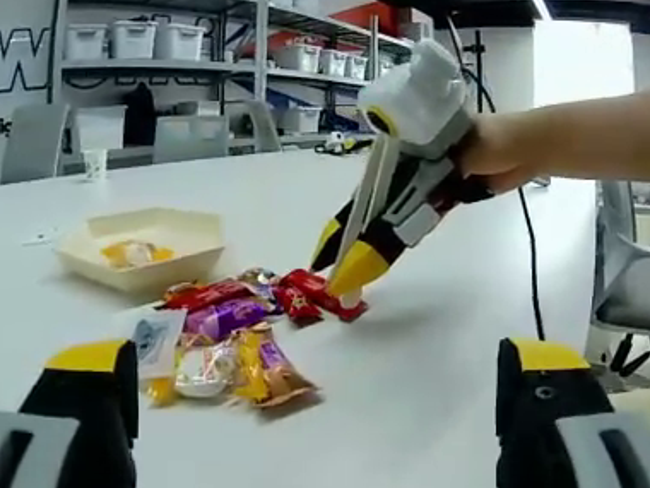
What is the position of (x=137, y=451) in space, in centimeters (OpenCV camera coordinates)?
(-9.6, 11.6, 15.2)

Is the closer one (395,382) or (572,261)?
(395,382)

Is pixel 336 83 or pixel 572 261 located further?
pixel 336 83

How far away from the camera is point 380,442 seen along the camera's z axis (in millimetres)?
177

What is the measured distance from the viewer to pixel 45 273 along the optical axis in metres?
0.32

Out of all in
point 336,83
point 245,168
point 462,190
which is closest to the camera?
point 462,190

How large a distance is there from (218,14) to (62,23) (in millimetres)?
1667

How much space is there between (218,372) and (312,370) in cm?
6.6

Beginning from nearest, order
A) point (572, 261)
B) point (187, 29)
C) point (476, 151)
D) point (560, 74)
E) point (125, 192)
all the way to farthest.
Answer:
1. point (476, 151)
2. point (572, 261)
3. point (125, 192)
4. point (187, 29)
5. point (560, 74)

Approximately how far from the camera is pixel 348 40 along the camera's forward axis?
3540mm

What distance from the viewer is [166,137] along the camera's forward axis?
1948mm

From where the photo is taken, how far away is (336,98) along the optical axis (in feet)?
12.11

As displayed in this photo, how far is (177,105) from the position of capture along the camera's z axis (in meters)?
2.55

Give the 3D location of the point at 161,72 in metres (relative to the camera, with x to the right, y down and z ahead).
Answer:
(-1.202, -1.214, 2.230)

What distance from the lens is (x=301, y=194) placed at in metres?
0.73

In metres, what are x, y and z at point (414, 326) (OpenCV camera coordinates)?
(0.073, 0.069, 0.288)

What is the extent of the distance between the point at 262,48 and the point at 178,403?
275.9 cm

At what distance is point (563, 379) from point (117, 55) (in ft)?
7.79

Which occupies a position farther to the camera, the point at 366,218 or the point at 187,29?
the point at 187,29

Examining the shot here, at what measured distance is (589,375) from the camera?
0.255ft

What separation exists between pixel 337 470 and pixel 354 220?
0.645ft

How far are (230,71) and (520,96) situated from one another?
3.98 m

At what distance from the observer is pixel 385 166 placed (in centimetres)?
26.7
